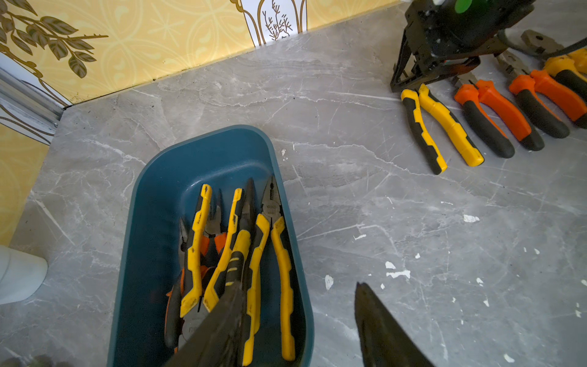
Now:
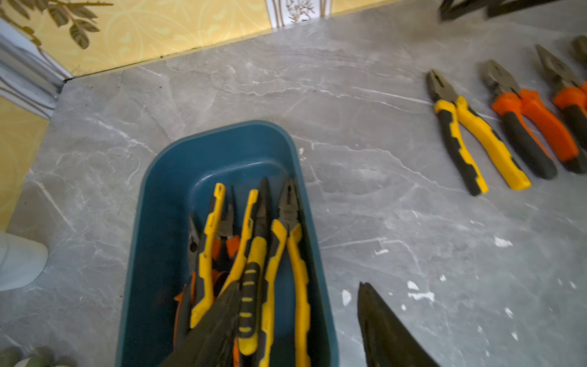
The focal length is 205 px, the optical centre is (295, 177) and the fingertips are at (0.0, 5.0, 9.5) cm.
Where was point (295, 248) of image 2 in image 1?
[278, 239]
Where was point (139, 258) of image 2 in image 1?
[130, 256]
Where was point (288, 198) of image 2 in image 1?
[270, 194]
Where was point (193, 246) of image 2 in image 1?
[183, 245]
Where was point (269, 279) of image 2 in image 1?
[254, 267]
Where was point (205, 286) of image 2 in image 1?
[193, 278]
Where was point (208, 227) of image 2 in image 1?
[195, 224]
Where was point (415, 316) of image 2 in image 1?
[393, 294]
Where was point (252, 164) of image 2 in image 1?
[237, 168]
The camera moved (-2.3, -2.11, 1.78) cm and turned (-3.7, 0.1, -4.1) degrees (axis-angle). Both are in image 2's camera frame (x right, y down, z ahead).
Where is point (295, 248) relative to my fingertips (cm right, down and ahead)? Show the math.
Match in image 1: (278, 239)
Lens distortion: small
Without the rotation = (278, 239) rotated by (3.7, -0.1, 4.1) degrees = (274, 223)
Shift in y = 223 - 248 = -25 px
Pixels from centre = 223 - 177 = 46 px
Depth = (focal length × move down - pixels from centre × move ahead) / shift = (205 × (-2.11) - 46 × 1.78) / (-25) = (-432.55 - 81.88) / (-25) = -514.43 / (-25) = 20.6 cm
Right of the camera ≈ 0.0 cm
Down from the camera ≈ 6.7 cm
Offset = (right, down, depth) - fingertips = (0.0, 6.7, 20.6) - (0.0, 5.0, 9.5) = (0.0, 1.7, 11.1) cm
If I closed now, would that point be between the fingertips? no
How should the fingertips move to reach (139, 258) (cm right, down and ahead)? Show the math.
Match in image 1: (130, 256)
Lens distortion: small
Without the rotation = (130, 256) rotated by (3.7, -0.1, 4.1) degrees = (128, 230)
Shift in y = 230 - 258 = -28 px
Pixels from centre = 230 - 177 = 53 px
Depth = (focal length × move down - pixels from centre × move ahead) / shift = (205 × (-2.11) - 53 × 1.78) / (-28) = (-432.55 - 94.34) / (-28) = -526.89 / (-28) = 18.8 cm
Right of the camera ≈ -14.3 cm
Down from the camera ≈ 7.0 cm
Offset = (right, down, depth) - fingertips = (-14.3, 7.0, 18.8) - (0.0, 5.0, 9.5) = (-14.3, 2.0, 9.3) cm
If I closed now, would that point be between the fingertips? no
